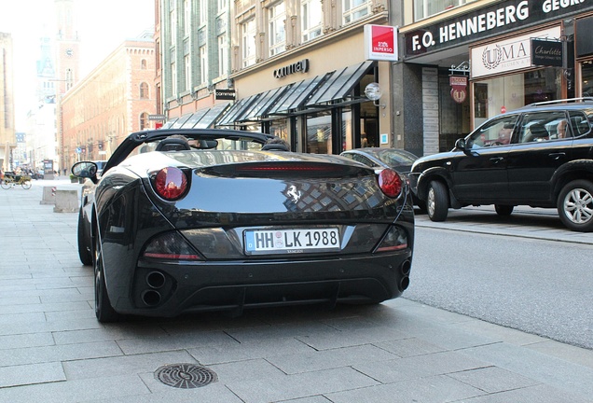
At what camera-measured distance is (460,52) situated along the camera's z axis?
20.7 meters

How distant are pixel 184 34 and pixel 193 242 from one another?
47.0 meters

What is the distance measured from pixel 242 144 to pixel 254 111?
88.9ft

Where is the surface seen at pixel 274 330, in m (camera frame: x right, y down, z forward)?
(-0.14, 0.81, 3.99)

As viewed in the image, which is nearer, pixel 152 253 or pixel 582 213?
pixel 152 253

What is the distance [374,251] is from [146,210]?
4.51ft

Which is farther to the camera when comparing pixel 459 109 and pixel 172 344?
pixel 459 109

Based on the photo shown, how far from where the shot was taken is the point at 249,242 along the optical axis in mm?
3582

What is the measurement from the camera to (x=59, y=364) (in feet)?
10.9

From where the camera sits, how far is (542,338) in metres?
3.92

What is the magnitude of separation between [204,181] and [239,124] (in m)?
32.2

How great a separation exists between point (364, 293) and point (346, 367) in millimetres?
749

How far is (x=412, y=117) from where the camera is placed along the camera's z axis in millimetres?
22469

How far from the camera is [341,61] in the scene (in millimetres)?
25844

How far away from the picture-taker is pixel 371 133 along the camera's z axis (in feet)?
81.0

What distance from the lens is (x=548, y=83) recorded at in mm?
17125

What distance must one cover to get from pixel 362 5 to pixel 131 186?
22.2m

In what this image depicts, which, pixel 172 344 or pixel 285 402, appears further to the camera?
pixel 172 344

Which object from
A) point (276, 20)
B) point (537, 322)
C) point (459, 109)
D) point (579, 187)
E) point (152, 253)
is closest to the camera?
point (152, 253)

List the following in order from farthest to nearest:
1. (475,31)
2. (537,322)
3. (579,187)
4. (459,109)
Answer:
(459,109), (475,31), (579,187), (537,322)

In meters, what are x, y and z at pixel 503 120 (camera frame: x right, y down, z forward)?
(3.38, -1.31, 10.34)

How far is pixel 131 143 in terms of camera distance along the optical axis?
5188 mm

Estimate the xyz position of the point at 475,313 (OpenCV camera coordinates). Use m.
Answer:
(1.29, 0.81, 4.57)
